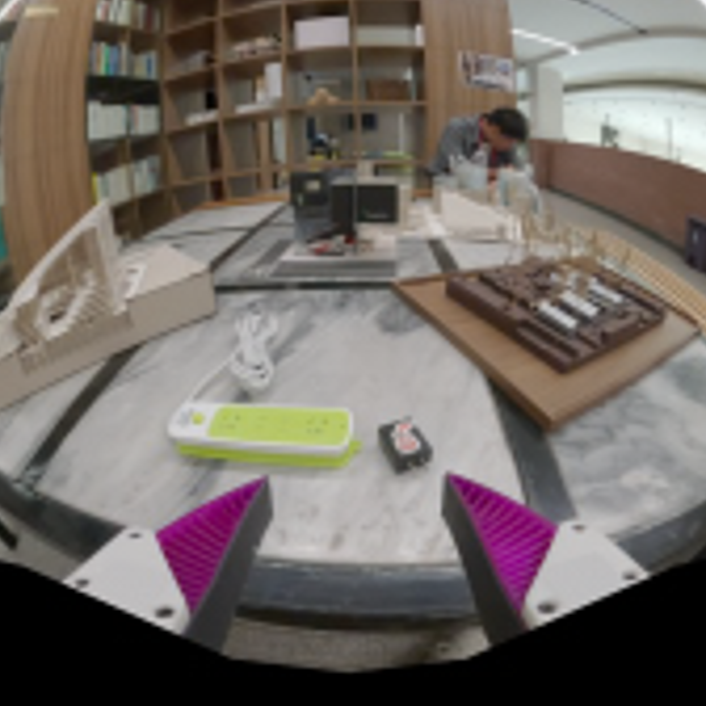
The scene depth at the spot at (586, 115) is 188 inches.
Relative to the camera, the spot at (624, 493) sits at a depth of 11 inches.
The z-distance from the camera to the spot at (212, 115) is 94 inches.
Measured from the camera, the spot at (279, 640) is 21 inches away.
